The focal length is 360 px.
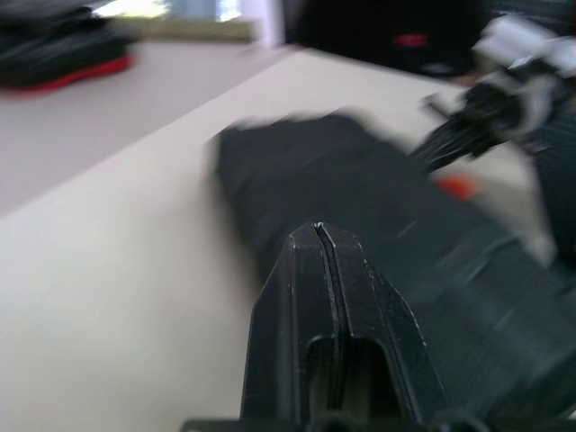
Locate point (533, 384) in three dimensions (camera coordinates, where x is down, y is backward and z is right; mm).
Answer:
(59, -123, 87)

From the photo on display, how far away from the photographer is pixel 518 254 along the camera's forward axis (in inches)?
6.52

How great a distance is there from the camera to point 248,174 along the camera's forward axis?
0.216 meters

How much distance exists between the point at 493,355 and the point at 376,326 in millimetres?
98

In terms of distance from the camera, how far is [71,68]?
0.408 m

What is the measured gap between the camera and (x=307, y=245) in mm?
76

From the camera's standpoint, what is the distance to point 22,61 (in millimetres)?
366

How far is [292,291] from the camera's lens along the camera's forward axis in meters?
0.066

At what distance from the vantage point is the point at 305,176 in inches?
8.30

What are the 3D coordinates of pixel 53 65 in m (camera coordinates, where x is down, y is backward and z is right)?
(-0.170, -0.387, -0.257)

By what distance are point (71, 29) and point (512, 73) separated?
46.3cm

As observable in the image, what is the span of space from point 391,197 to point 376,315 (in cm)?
14.6

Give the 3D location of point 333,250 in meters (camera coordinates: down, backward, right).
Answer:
(0.007, -0.074, 0.010)

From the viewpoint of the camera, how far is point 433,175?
8.78 inches

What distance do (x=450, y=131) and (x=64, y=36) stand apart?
429 mm

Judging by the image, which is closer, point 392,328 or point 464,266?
point 392,328

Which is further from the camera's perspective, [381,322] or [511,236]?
[511,236]

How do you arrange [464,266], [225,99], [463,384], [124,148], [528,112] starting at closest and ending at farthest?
[463,384] → [464,266] → [528,112] → [124,148] → [225,99]

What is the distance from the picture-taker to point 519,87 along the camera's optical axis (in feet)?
0.866

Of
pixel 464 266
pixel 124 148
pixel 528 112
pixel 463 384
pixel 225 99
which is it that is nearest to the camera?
pixel 463 384

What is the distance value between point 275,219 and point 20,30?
39.5 cm

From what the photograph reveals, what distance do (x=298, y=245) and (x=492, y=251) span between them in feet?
0.428

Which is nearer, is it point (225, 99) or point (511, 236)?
point (511, 236)
